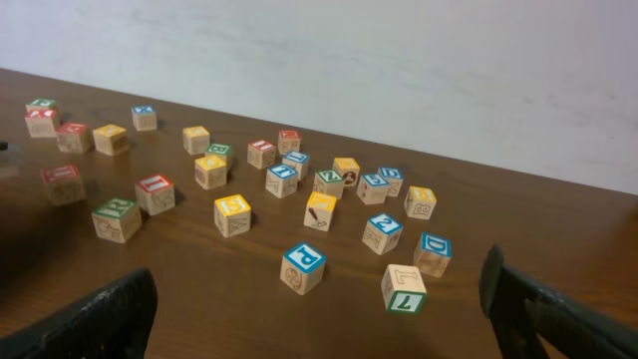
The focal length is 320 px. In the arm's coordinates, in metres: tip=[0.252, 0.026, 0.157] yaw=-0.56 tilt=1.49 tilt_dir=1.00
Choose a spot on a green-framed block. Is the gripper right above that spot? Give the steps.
Green-framed block: pixel (405, 289)
Where the gripper would land: below the image
Gap right in the image ≈ 0.096 m
Gap up in the image ≈ 0.135 m
Image right, in the arm's axes = (cos(yaw), sin(yaw)) = (cos(-0.56), sin(-0.56)) = (0.847, -0.531)
Image up, in the arm's axes = (-sin(yaw), cos(yaw)) = (0.531, 0.847)
Move = gap right × image right + gap up × image up = 0.096 × (0.847, -0.531) + 0.135 × (0.531, 0.847) = (0.153, 0.063) m
Target = tip + move = (0.252, 0.026) + (0.153, 0.063) = (0.405, 0.089) m
Length of the move = √(0.153² + 0.063²) = 0.165 m
Lined up (within 0.02 m)? 0.165 ≥ 0.02, so no
